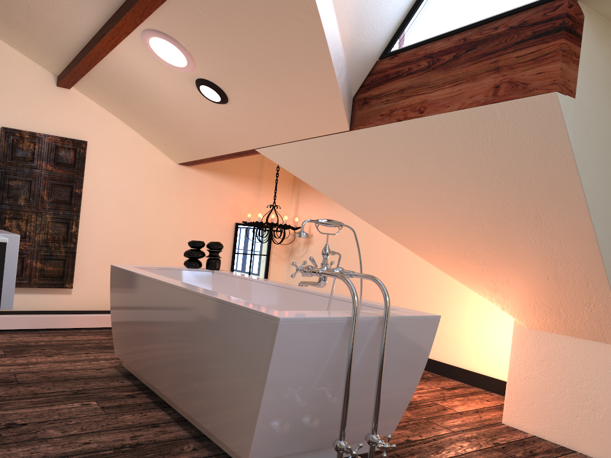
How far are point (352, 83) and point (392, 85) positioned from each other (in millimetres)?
255

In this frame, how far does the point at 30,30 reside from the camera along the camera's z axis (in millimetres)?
3802

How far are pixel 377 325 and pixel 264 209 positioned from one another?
12.4ft

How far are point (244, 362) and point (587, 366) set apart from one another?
68.4 inches

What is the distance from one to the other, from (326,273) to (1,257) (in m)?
1.09

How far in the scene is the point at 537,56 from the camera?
6.79 ft

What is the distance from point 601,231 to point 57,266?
159 inches

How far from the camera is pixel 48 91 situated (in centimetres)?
443

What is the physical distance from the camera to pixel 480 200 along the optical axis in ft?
8.39

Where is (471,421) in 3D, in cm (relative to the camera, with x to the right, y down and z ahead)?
(92, 95, 294)

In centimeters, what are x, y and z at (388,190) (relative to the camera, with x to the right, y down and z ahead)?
(47, -34, 301)

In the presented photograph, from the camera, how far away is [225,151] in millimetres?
4173

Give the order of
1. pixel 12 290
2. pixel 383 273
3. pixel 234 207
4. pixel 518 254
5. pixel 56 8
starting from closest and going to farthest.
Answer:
1. pixel 12 290
2. pixel 518 254
3. pixel 56 8
4. pixel 383 273
5. pixel 234 207

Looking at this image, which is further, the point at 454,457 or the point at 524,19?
the point at 454,457

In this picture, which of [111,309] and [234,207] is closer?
[111,309]

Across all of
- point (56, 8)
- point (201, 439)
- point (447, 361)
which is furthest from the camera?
point (447, 361)

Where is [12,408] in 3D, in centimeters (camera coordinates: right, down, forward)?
(-140, 76, 253)

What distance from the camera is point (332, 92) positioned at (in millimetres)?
2732

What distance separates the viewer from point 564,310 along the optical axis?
2585mm

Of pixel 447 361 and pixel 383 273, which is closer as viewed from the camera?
pixel 447 361

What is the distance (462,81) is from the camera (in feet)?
7.74

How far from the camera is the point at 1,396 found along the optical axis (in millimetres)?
2673

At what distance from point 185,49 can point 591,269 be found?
2.43 meters
